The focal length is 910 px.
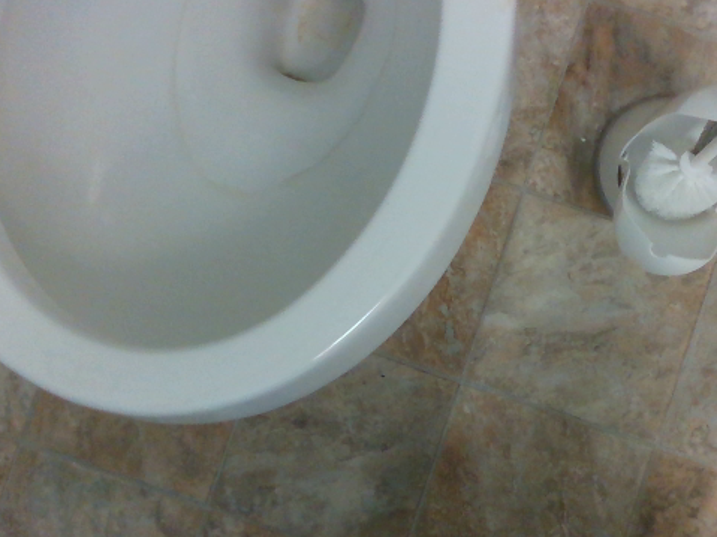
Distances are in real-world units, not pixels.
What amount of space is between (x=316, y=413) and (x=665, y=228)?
0.36 metres

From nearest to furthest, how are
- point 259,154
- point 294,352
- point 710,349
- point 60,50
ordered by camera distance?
point 294,352 < point 60,50 < point 259,154 < point 710,349

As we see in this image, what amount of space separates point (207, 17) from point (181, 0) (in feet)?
0.09

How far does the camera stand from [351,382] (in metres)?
0.87

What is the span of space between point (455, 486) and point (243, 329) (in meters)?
0.40

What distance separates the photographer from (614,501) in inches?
33.24

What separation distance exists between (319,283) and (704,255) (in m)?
0.36

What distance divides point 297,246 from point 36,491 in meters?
0.43

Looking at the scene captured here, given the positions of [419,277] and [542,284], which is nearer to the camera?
[419,277]

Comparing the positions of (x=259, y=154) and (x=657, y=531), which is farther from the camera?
(x=657, y=531)

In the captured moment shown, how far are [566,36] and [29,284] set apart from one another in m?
0.55

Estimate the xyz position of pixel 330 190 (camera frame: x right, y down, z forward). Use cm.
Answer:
(-2.1, -5.7, 66.5)

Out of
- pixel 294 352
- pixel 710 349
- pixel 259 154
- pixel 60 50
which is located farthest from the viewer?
pixel 710 349

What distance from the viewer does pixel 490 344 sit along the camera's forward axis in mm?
860

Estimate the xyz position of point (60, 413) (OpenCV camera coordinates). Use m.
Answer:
(-0.285, 0.139, 0.888)

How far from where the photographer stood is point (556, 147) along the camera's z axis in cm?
85.9

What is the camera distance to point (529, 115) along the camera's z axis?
86.3cm

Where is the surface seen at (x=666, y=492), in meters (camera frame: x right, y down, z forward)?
(0.287, 0.209, 0.840)

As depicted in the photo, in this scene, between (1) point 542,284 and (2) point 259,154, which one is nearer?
(2) point 259,154

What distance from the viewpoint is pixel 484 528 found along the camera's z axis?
2.805 feet

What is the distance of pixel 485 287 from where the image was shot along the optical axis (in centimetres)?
86.2

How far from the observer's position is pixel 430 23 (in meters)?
0.56

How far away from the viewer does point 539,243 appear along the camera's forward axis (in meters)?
0.86
